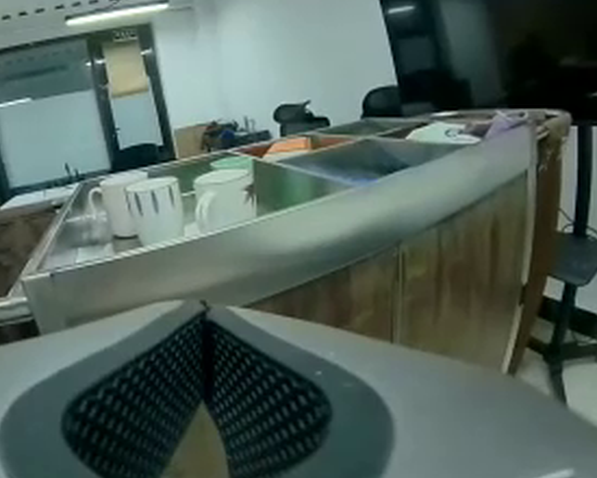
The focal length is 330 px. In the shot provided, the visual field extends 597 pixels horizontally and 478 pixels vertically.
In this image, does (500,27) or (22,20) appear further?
(22,20)

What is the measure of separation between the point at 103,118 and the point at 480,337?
4525mm

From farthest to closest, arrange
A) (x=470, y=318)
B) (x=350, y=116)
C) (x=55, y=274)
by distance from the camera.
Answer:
(x=350, y=116) → (x=470, y=318) → (x=55, y=274)

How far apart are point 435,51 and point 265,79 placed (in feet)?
7.420

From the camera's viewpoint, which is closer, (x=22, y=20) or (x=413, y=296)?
(x=413, y=296)

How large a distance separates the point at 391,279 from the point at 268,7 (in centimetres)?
297.5

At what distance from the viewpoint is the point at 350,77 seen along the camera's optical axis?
2.069 meters

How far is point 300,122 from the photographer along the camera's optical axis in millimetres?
2175

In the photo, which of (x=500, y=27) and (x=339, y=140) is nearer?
(x=339, y=140)

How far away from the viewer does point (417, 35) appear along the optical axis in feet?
3.632

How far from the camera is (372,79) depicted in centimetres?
192.2

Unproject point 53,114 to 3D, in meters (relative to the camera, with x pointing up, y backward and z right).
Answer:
(1.522, -3.324, -3.248)

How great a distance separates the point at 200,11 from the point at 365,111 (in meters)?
3.001

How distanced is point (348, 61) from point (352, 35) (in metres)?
0.183

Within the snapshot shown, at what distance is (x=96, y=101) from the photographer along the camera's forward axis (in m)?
3.546

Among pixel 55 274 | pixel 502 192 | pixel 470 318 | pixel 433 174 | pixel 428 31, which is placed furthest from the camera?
pixel 428 31

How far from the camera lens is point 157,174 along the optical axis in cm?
63.3

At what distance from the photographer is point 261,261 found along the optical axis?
306 millimetres

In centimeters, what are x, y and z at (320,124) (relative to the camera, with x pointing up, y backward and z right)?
(73.1, -208.9, 16.3)

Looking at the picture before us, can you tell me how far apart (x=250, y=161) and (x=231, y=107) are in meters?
3.819

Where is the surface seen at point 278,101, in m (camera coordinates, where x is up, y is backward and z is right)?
(1.285, -2.918, -0.148)

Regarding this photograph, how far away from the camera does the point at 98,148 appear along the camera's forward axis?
380.5 centimetres

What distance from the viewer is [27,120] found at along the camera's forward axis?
10.415 feet
